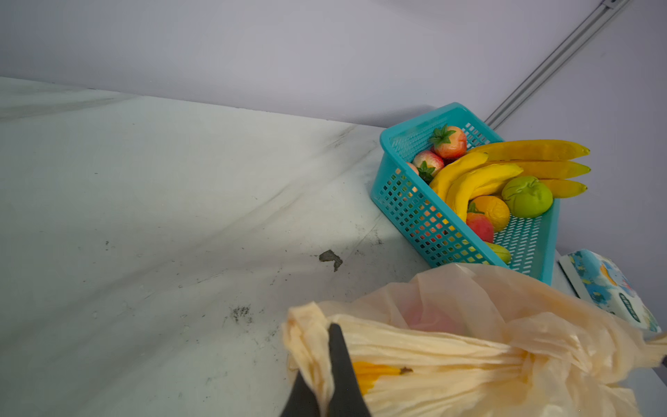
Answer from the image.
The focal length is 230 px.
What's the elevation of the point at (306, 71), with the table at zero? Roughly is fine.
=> It's 0.07m up.
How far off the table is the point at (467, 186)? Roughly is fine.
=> Its height is 0.07m.
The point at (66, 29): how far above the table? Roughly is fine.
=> Its height is 0.06m.
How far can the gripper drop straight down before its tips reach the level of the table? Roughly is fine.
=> The drop is 0.16m.
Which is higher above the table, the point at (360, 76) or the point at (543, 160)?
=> The point at (543, 160) is higher.
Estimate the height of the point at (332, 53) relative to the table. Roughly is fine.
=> It's 0.11m up.
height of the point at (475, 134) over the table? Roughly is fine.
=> It's 0.08m up.
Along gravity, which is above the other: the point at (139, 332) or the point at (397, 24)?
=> It's the point at (397, 24).
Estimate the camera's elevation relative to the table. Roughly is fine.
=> It's 0.26m up.
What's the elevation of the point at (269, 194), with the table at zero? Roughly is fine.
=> Its height is 0.00m.
